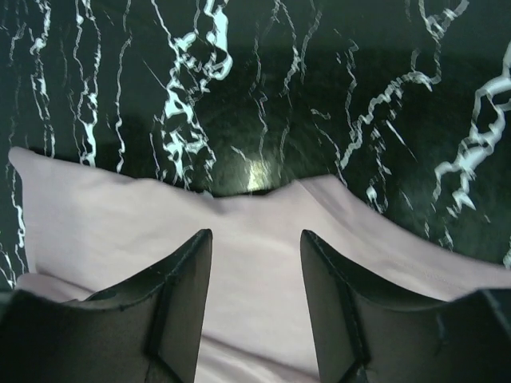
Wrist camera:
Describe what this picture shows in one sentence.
Two black gripper fingers are held over a pale pinkish cloth lying on a dark surface with white, marble-like veins.

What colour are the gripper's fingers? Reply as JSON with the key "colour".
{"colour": "black"}

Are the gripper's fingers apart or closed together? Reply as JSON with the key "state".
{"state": "apart"}

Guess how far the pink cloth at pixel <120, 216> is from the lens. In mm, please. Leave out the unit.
304

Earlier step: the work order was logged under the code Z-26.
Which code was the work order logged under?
Z-26

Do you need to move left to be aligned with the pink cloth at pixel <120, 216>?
yep

